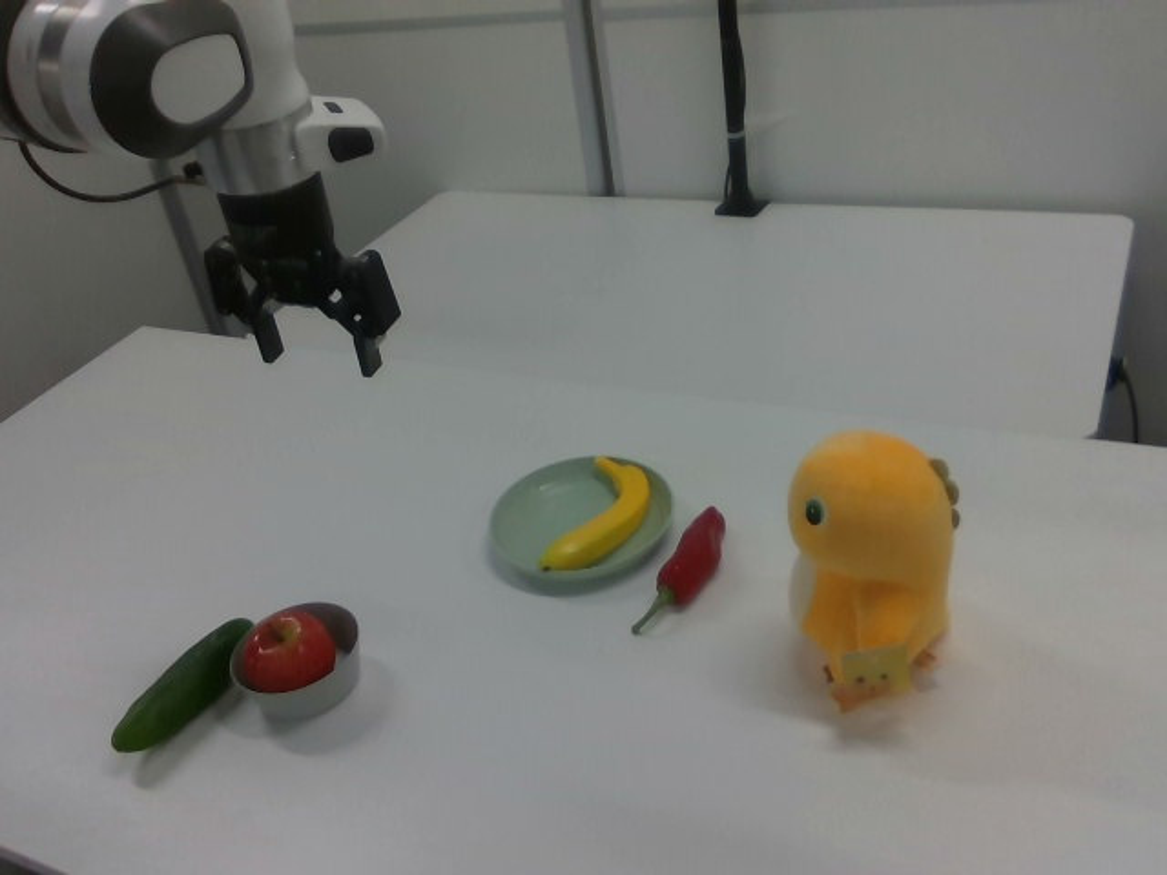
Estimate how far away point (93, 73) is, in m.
0.629
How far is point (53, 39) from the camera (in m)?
0.641
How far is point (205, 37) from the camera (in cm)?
65.9
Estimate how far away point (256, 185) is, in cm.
76.2
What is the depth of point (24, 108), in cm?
66.7
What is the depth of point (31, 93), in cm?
65.7
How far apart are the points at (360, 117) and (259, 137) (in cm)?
7.7
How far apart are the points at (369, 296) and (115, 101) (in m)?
0.236
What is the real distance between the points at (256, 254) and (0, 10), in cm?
21.7
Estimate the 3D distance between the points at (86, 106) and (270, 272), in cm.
21.8
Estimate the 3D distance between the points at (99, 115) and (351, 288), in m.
0.252
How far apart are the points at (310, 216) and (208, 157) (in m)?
0.080
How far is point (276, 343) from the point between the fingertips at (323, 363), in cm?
4.6
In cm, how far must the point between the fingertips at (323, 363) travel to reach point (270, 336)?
4.9
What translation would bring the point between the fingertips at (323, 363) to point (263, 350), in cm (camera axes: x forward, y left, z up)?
-0.1, 4.9, 1.0
